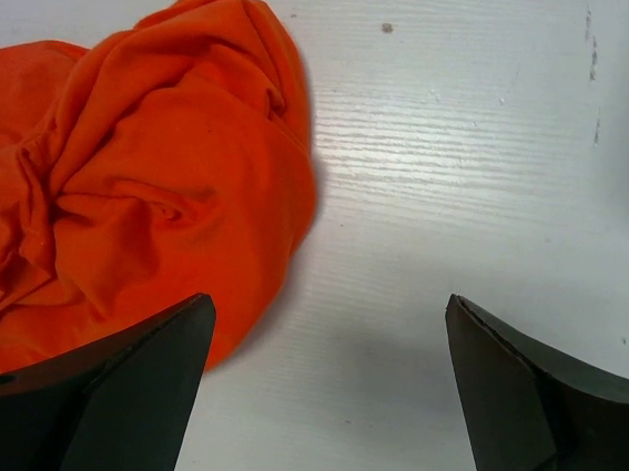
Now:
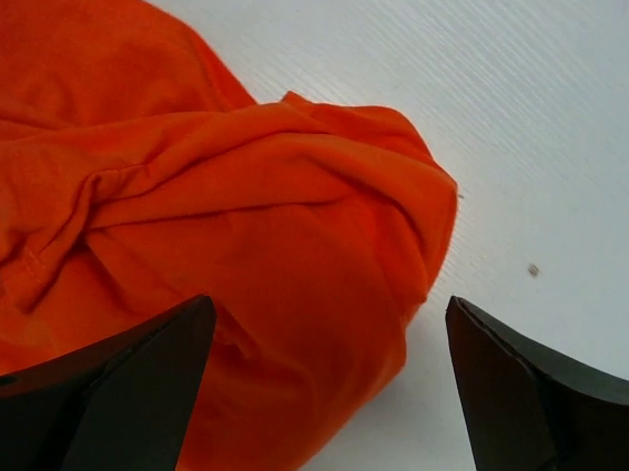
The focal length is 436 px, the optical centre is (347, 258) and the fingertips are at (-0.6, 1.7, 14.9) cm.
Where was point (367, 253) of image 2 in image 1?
[219, 90]
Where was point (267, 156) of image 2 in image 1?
[107, 68]
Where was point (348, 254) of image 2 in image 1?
[205, 98]
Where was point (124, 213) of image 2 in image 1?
[62, 170]
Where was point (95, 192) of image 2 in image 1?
[31, 162]
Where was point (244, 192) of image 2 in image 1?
[115, 104]
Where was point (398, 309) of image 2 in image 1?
[256, 109]
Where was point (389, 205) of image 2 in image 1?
[213, 44]
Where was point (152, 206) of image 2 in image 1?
[72, 154]
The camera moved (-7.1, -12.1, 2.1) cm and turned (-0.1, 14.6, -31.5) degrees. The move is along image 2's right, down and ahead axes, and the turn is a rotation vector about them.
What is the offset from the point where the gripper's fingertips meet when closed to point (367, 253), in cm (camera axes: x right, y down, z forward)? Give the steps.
Same point in image 1: (219, 90)
Lens distortion: small
Corrected for the turn = (219, 90) rotated by (0.1, -14.6, 31.5) degrees = (214, -2)
Parallax in y = -2 - 253 = -255 px
Pixels from centre = -2 - 258 = -260 px
Depth = (focal length * move down - pixels from centre * move ahead) / parallax = (436 * (-12.1) - (-260) * 2.1) / (-255) = (-5275.6 - (-546)) / (-255) = -4729.6 / (-255) = 18.5 cm
Right of the camera = (x - centre x) * depth / focal length = (367 - 347) * 18.5 / 436 = 0.8 cm
Down from the camera = (y - centre y) * depth / focal length = (253 - 258) * 18.5 / 436 = -0.2 cm
Offset = (right, down, depth) - fingertips = (0.8, -0.2, 18.5) - (-0.6, 1.7, 14.9) = (1.4, -1.9, 3.6) cm
Between the fingers? no
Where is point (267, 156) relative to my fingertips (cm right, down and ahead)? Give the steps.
Same point in image 1: (107, 68)
Lens distortion: small
Corrected for the turn = (107, 68) rotated by (0.1, -14.6, 31.5) degrees = (112, -108)
Parallax in y = -108 - 156 = -264 px
Pixels from centre = -108 - 258 = -366 px
Depth = (focal length * move down - pixels from centre * move ahead) / parallax = (436 * (-12.1) - (-366) * 2.1) / (-264) = (-5275.6 - (-768.6)) / (-264) = -4507 / (-264) = 17.1 cm
Right of the camera = (x - centre x) * depth / focal length = (267 - 347) * 17.1 / 436 = -3.1 cm
Down from the camera = (y - centre y) * depth / focal length = (156 - 258) * 17.1 / 436 = -4.0 cm
Offset = (right, down, depth) - fingertips = (-3.1, -4.0, 17.1) - (-0.6, 1.7, 14.9) = (-2.5, -5.7, 2.2) cm
Between the fingers? no
